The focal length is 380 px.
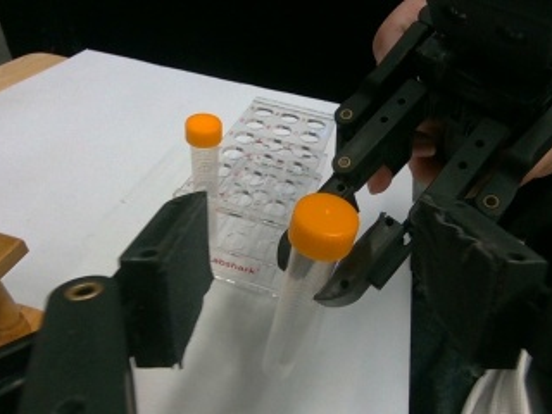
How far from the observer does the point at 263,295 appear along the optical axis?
0.899 feet

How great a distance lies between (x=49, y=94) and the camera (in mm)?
464

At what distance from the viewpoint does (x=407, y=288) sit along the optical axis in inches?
11.45

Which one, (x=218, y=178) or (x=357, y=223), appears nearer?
(x=357, y=223)

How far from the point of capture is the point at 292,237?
4.64 inches

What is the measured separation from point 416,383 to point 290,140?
0.698 ft

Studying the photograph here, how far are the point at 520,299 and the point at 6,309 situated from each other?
232 millimetres

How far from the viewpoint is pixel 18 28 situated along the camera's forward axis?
4.167 feet

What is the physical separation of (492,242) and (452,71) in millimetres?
101

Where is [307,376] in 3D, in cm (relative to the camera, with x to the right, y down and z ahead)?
(2.0, 10.6, 23.2)

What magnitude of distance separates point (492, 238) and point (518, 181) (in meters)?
0.073

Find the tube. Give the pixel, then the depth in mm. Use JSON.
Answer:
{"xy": [311, 259], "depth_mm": 118}

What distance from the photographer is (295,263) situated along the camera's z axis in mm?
125

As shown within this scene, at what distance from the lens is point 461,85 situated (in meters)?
0.146

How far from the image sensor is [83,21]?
3.891 ft

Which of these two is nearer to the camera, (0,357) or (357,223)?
(0,357)

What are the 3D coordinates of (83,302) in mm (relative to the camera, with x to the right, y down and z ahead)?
(-33, 17, 65)

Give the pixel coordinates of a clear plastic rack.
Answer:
(273,173)

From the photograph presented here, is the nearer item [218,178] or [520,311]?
[520,311]
